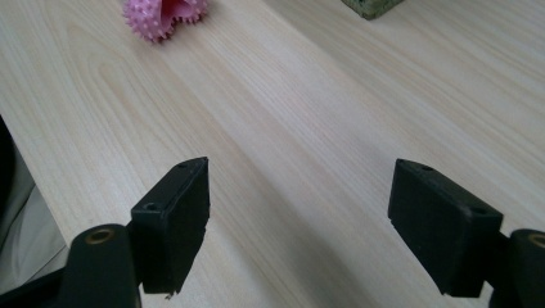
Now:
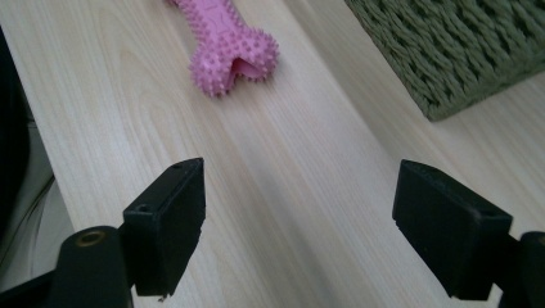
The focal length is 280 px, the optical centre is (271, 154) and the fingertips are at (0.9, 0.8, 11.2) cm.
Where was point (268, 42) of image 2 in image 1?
out of view
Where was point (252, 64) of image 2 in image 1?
[185, 2]
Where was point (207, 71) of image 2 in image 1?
[137, 9]
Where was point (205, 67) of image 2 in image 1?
[135, 6]
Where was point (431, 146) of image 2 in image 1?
[380, 45]
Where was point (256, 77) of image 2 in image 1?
[192, 16]
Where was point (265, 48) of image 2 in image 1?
out of view
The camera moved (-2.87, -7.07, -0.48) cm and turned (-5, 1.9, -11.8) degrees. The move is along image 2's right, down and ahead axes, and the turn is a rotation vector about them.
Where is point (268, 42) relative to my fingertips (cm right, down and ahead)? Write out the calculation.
Match in image 1: out of view, so can't triangulate
Depth by eye ≈ 17.3 cm
Right of the camera = (x − centre x) × depth ÷ focal length = (268 − 271) × 17.3 ÷ 280 = -0.2 cm
Down from the camera = (y − centre y) × depth ÷ focal length = (42 − 154) × 17.3 ÷ 280 = -6.9 cm
Offset = (right, down, depth) − fingertips = (-0.2, -6.9, 17.3) − (0.9, 0.8, 11.2) = (-1.1, -7.7, 6.1) cm
Would the fingertips close on that exact spot? no
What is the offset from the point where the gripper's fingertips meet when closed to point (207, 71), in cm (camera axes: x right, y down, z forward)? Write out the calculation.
Match in image 1: (137, 9)
Lens distortion: small
With the camera's turn undone = (137, 9) rotated by (5, -1.9, 11.8) degrees = (155, -54)
Disparity in y = -54 − 71 = -125 px
Pixels from centre = -54 − 154 = -208 px
Depth = (focal length × move down − pixels from centre × move ahead) ÷ disparity = (280 × (-7.07) − (-208) × (-0.48)) ÷ (-125) = (-1979.6 − 99.84) ÷ (-125) = -2079.44 ÷ (-125) = 16.6 cm
Right of the camera = (x − centre x) × depth ÷ focal length = (207 − 271) × 16.6 ÷ 280 = -3.8 cm
Down from the camera = (y − centre y) × depth ÷ focal length = (71 − 154) × 16.6 ÷ 280 = -4.9 cm
Offset = (right, down, depth) − fingertips = (-3.8, -4.9, 16.6) − (0.9, 0.8, 11.2) = (-4.7, -5.7, 5.4) cm
Would the fingertips close on that exact spot? no
